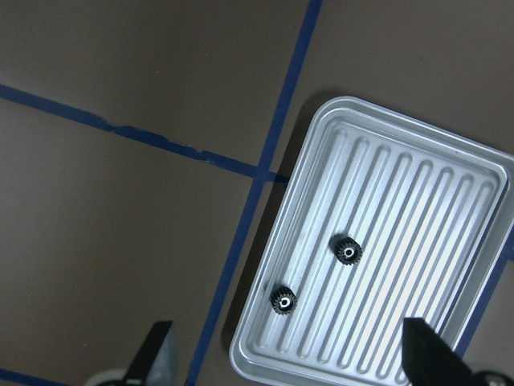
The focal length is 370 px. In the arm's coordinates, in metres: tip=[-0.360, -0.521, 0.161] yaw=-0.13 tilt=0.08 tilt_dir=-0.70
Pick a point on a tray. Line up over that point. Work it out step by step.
Tray: pixel (418, 184)
Spot straight below the gripper: (260, 235)
Offset right in the picture ≈ 0.138 m
Offset up in the picture ≈ 0.042 m
Picture right, in the arm's axes = (cos(yaw), sin(yaw)) = (cos(-0.13), sin(-0.13)) = (0.992, -0.130)
Picture up, in the arm's axes = (-sin(yaw), cos(yaw)) = (0.130, 0.992)
Move = offset right × picture right + offset up × picture up = 0.138 × (0.992, -0.130) + 0.042 × (0.130, 0.992) = (0.142, 0.024) m
Goal = tip + move = (-0.360, -0.521) + (0.142, 0.024) = (-0.218, -0.497) m
Length of the move = √(0.142² + 0.024²) = 0.144 m
Lined up before moving (within 0.02 m)? 0.144 ≥ 0.02, so no
